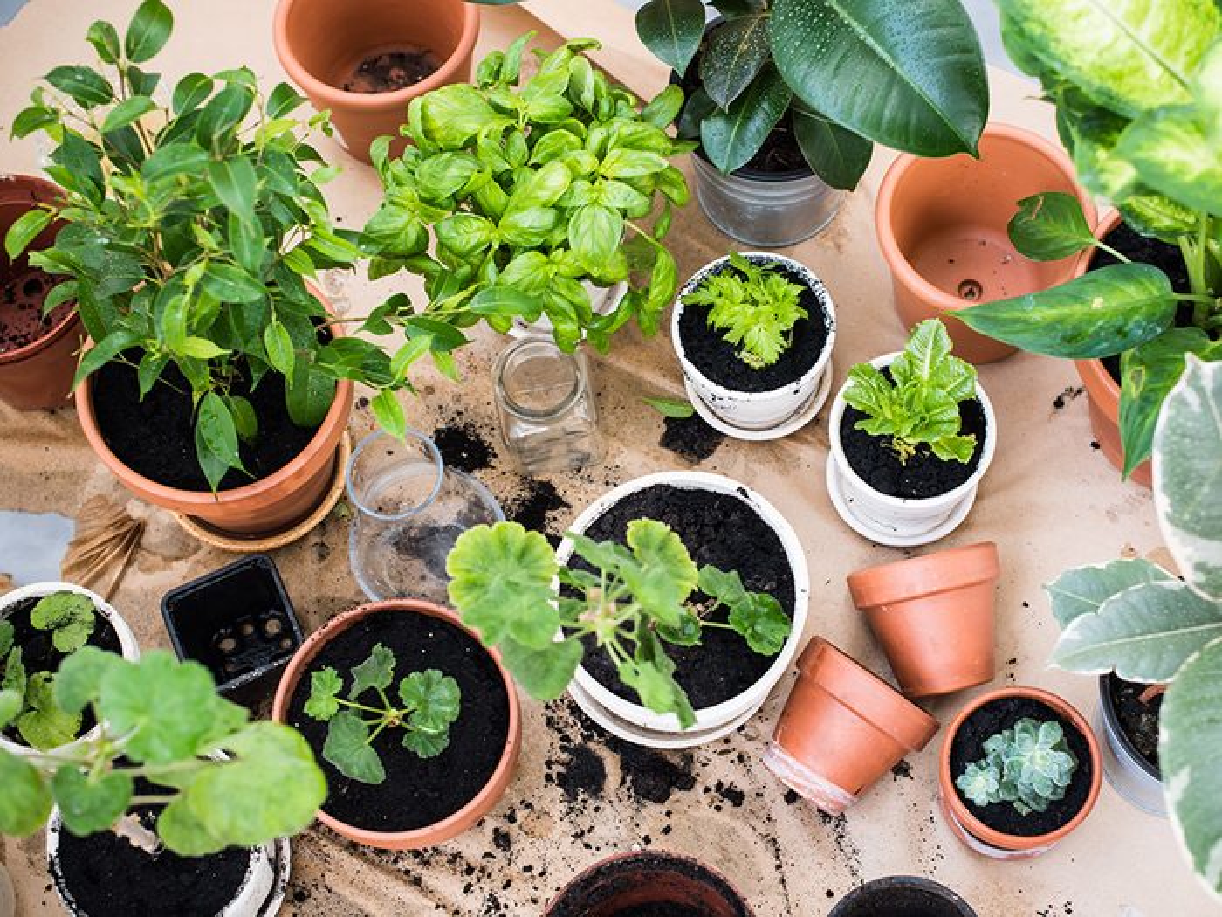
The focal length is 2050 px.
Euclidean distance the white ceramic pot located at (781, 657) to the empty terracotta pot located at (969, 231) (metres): 0.4
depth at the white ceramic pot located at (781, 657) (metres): 1.3
